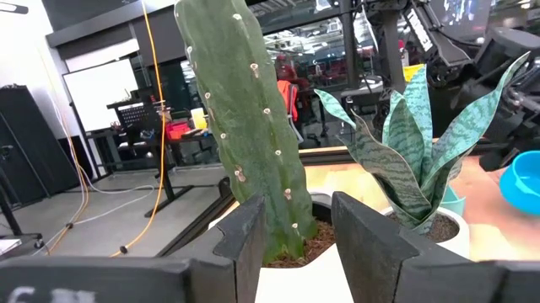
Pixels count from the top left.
Suppose the robot is aiming for the light blue cup seen at <520, 179> but is positioned above the cactus seen at <228, 55> by mistake. To fix this, should it move left or right?

Right

To hide the light blue cup seen at <520, 179>, which half of the photo should you cover, the right or left?

Right

Suppose we store range-from-camera for the light blue cup seen at <520, 179> and the cactus seen at <228, 55>. Which gets the maximum of the two ranges, the cactus seen at <228, 55> or the light blue cup seen at <520, 179>?

The light blue cup

